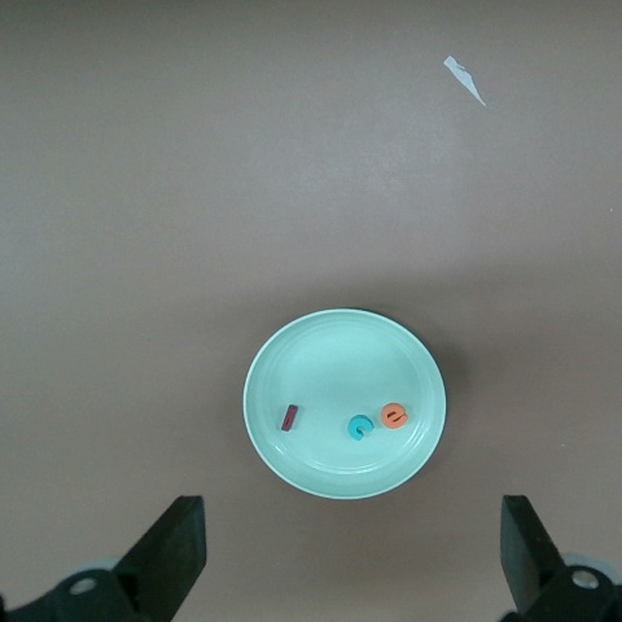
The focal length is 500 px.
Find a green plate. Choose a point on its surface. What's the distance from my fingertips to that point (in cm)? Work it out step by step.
Where the fingertips would meet: pixel (354, 506), depth ≈ 16.4 cm
Green plate: pixel (340, 363), depth ≈ 50.0 cm
Ahead = object depth - fingertip depth = 50.0 - 16.4 = 33.6 cm
Right of the fingertips ≈ -3.6 cm
Down from the fingertips ≈ -1.6 cm
Total distance = sqrt(ahead^2 + right^2 + down^2) = sqrt(33.6^2 + (-3.6)^2 + (-1.6)^2) = 33.8 cm
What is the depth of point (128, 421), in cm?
51.4
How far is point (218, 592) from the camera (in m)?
0.55
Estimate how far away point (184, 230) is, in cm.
47.7
